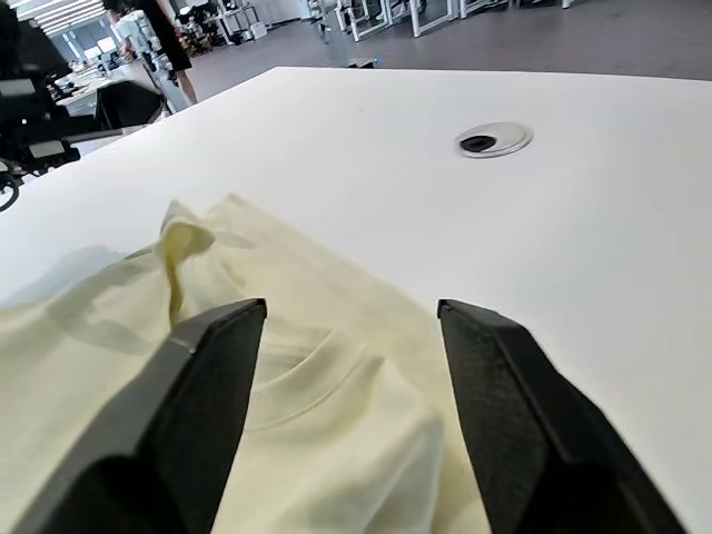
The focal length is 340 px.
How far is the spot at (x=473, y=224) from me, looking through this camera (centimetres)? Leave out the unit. 21.2
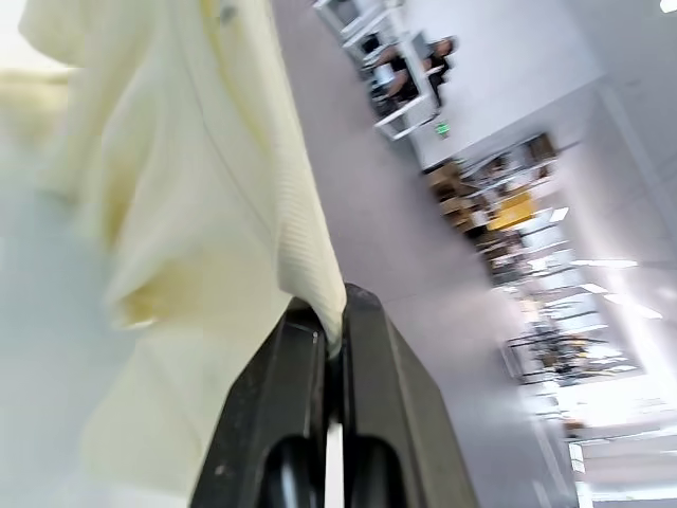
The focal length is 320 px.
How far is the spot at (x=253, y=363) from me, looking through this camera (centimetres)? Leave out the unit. 6.2
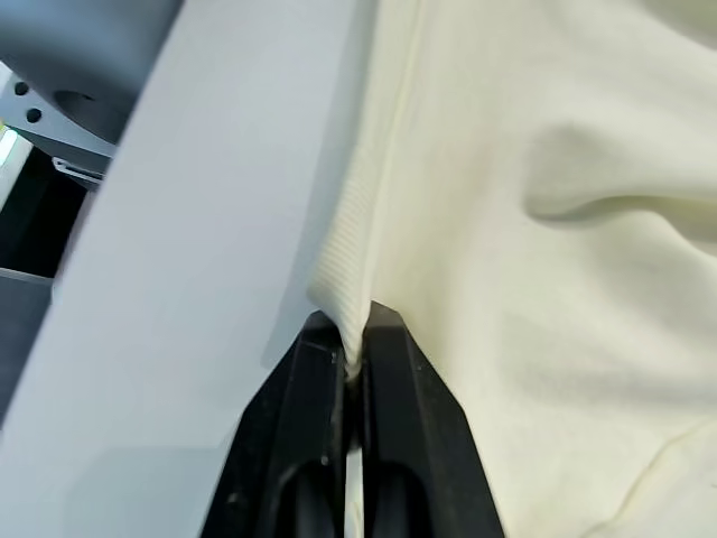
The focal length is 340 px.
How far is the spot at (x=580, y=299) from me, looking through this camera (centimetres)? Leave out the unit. 10.0
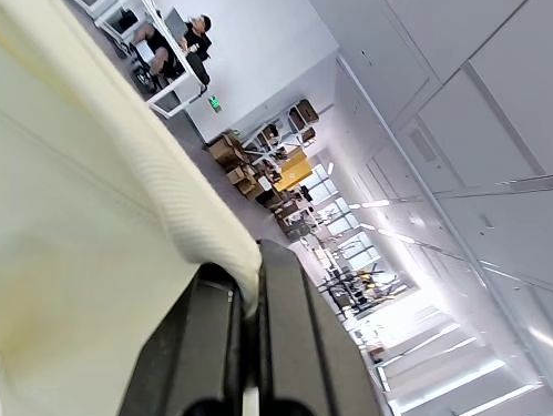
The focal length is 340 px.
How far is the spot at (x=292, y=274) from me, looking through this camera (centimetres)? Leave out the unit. 7.2
